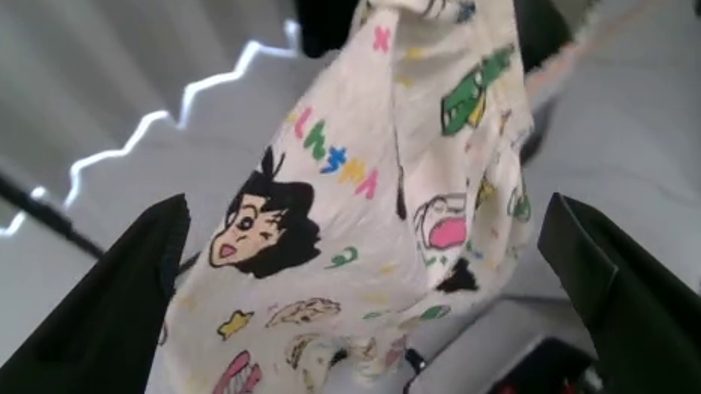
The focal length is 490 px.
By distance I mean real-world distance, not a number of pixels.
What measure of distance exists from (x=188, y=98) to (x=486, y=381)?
1.221 m

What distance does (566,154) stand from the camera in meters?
1.314

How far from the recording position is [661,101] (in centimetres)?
135.7

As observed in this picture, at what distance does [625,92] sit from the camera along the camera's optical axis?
1.383m

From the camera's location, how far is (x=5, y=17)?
1.123 meters

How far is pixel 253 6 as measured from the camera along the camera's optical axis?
5.010 ft

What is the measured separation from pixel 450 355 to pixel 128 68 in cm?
119.5

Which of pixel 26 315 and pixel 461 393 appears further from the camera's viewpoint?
pixel 26 315

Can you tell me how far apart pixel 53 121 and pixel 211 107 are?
1.491ft

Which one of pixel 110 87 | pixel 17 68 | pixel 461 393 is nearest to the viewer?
pixel 461 393

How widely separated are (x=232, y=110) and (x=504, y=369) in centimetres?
108.9

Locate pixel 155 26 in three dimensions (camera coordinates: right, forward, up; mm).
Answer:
(-557, 1395, 487)

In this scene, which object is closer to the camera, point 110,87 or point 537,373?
point 537,373

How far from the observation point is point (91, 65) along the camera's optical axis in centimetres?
134.8

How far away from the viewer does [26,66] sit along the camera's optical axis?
4.046ft

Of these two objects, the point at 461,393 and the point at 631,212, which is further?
the point at 631,212

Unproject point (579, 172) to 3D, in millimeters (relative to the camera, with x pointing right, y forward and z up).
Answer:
(589, 1284, 61)

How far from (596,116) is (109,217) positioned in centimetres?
139.0

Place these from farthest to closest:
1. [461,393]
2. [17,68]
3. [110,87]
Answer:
[110,87] > [17,68] > [461,393]

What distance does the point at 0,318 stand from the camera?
1252 millimetres

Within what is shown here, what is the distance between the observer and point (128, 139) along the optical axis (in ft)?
4.951

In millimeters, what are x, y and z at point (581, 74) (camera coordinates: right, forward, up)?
(651, 1425, 344)

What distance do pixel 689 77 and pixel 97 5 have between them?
5.188 ft
